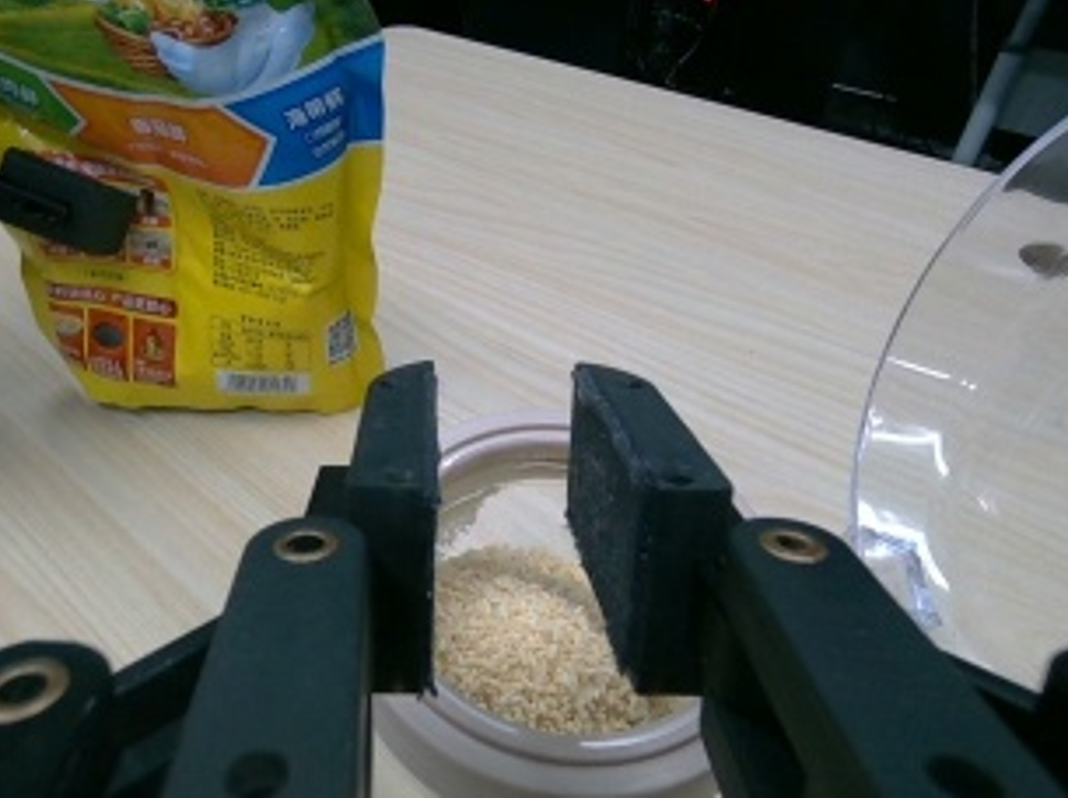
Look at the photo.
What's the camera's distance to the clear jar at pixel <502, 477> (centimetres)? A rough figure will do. ~16 centimetres.
